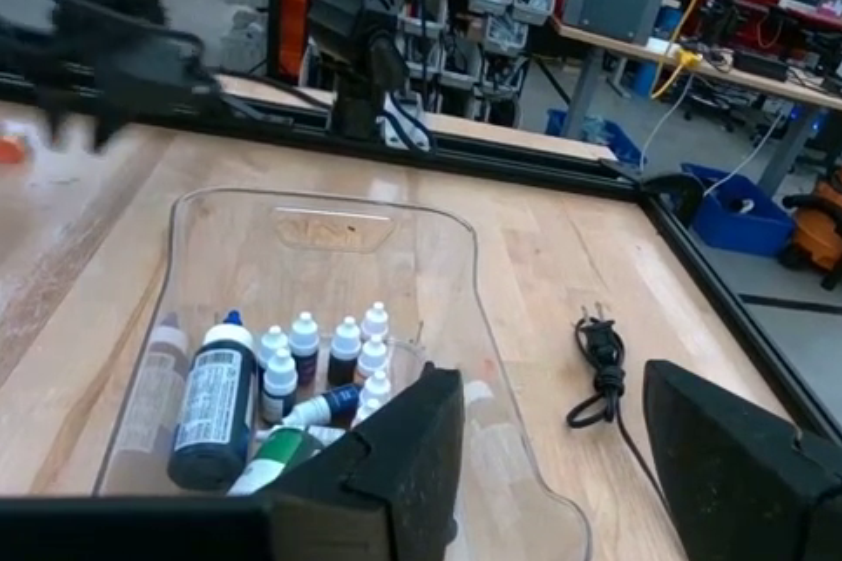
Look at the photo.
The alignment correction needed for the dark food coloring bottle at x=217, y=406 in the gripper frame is 153 millimetres left and 99 millimetres down.
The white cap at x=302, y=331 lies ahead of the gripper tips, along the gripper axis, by 203 millimetres.
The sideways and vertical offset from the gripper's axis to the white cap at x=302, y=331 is 127 millimetres left and 84 millimetres down.
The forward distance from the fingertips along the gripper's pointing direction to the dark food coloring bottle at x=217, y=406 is 146 millimetres.
